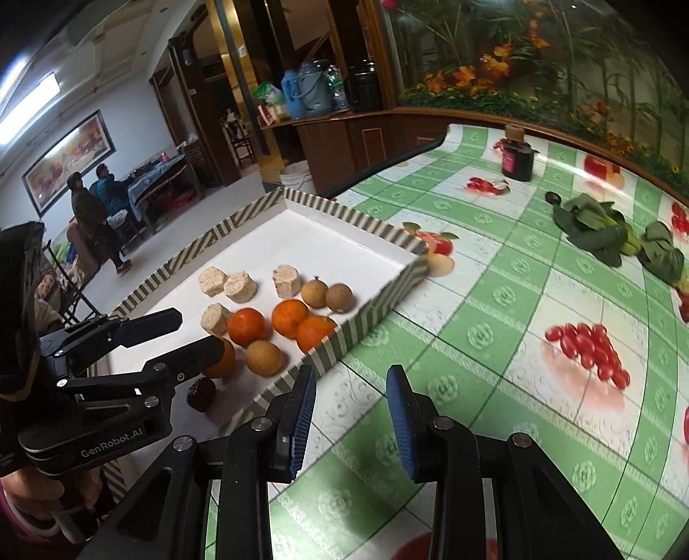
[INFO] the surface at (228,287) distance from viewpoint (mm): 239
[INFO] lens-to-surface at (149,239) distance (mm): 2694
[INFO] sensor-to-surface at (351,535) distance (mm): 110
